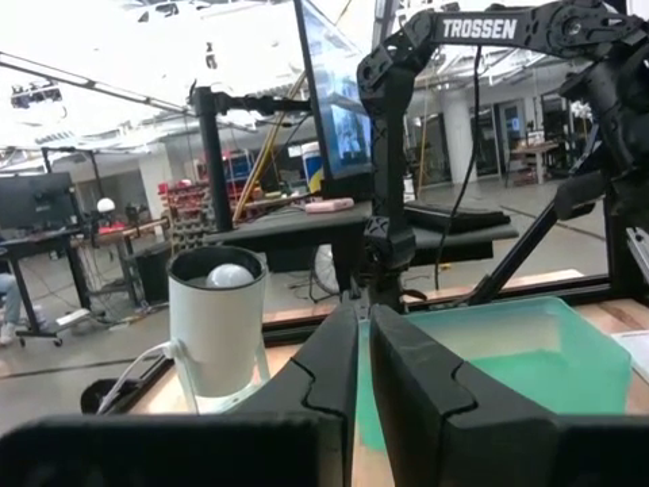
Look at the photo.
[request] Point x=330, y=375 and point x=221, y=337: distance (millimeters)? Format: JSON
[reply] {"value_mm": 514}
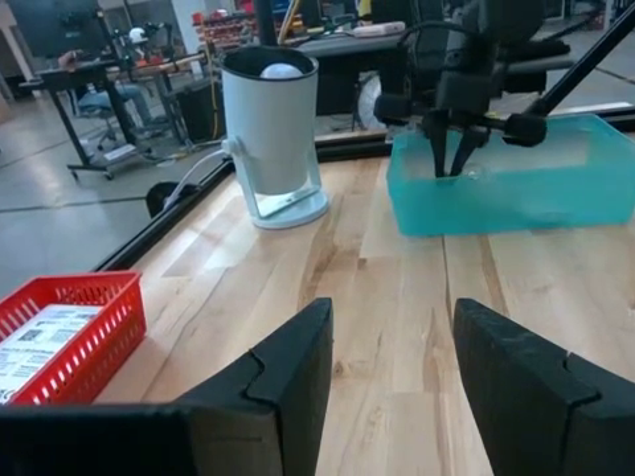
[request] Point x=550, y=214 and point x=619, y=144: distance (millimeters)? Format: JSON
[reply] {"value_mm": 139}
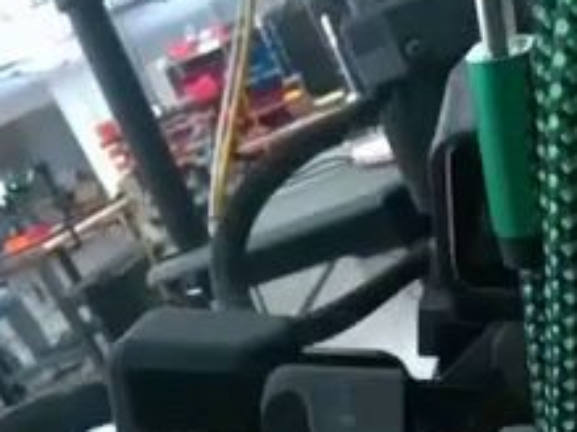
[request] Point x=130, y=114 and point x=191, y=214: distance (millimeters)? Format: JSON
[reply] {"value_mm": 158}
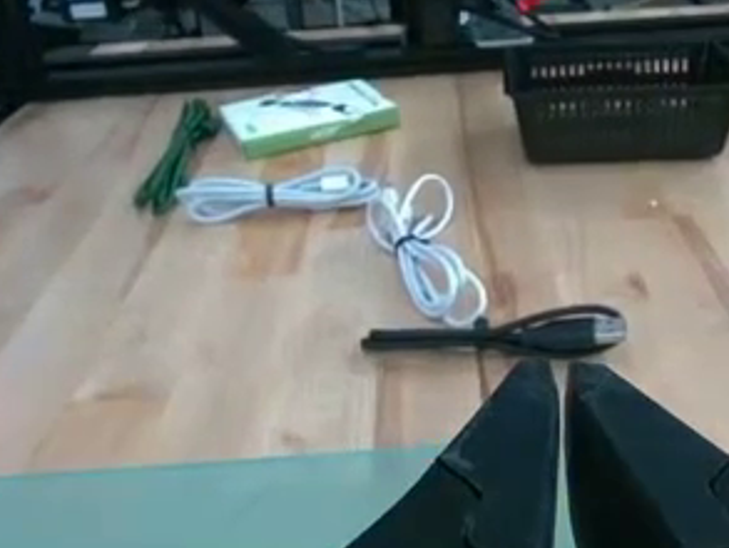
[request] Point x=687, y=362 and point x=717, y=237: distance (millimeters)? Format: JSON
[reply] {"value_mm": 115}
